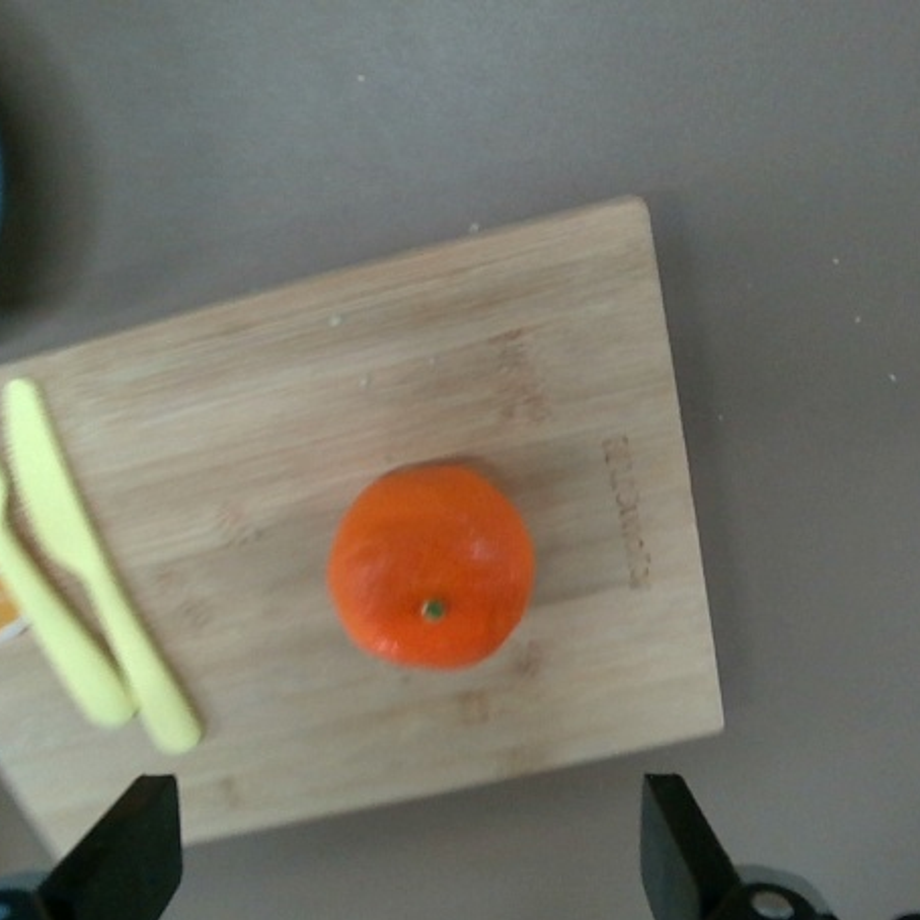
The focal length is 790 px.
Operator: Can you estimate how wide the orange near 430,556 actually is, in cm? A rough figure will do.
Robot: 7
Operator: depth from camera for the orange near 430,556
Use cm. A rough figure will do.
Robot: 26
